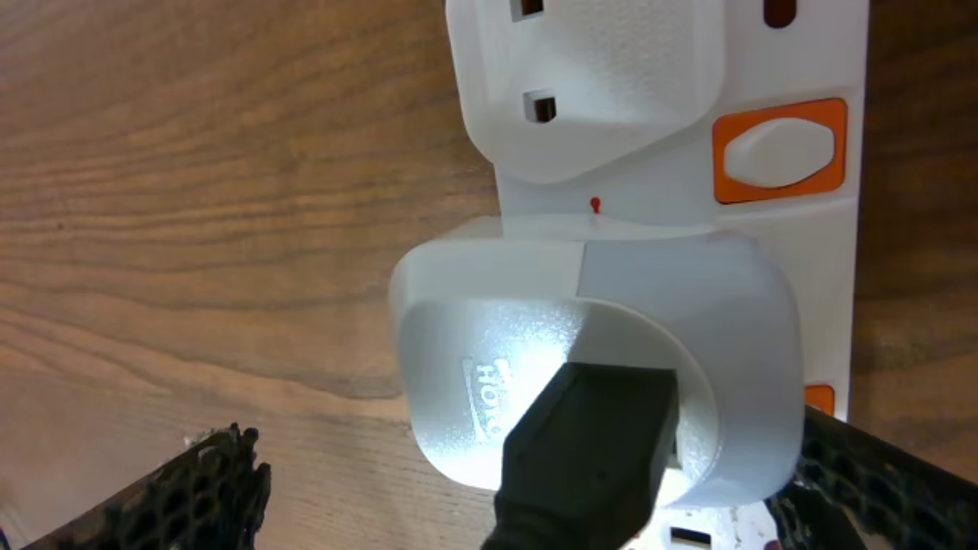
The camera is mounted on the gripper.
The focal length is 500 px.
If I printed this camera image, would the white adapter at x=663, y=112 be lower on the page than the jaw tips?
No.
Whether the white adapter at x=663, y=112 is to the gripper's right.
Yes.
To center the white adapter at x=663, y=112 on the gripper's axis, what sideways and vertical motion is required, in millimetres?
Right by 30 mm, up by 61 mm.
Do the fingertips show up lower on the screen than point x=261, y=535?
No.
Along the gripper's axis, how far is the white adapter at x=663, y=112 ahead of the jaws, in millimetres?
15 mm.
